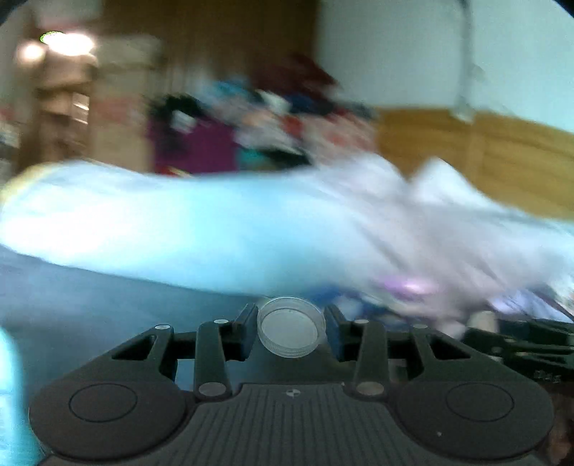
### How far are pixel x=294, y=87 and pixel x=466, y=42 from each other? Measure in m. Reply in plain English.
Straight-line distance, pixel x=294, y=87 to pixel x=466, y=42: 1.22 m.

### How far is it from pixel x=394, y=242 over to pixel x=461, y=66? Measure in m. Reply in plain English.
The distance from pixel x=394, y=242 to pixel x=461, y=66 is 1.14 m.

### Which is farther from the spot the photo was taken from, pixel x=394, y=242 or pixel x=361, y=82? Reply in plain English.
Measured from the camera, the farther of pixel x=394, y=242 and pixel x=361, y=82 is pixel x=361, y=82.

